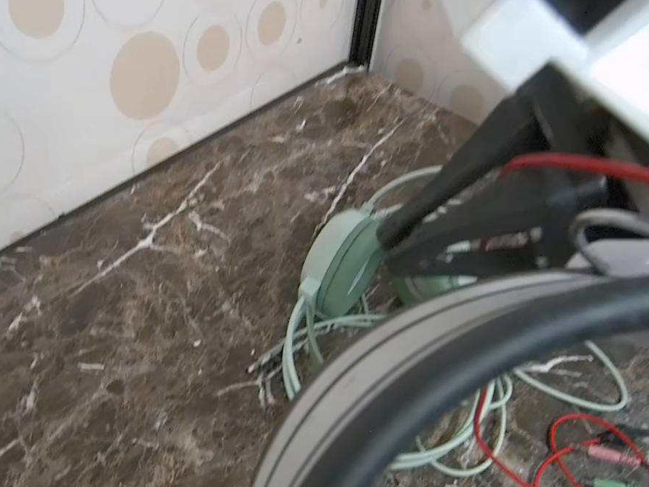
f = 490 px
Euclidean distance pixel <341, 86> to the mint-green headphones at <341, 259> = 44.8 cm
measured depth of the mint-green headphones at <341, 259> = 44.9 cm
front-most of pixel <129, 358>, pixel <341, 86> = pixel <129, 358>
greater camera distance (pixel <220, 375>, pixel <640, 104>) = pixel <220, 375>
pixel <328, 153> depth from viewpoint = 69.9 cm
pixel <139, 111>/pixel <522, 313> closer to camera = pixel <522, 313>
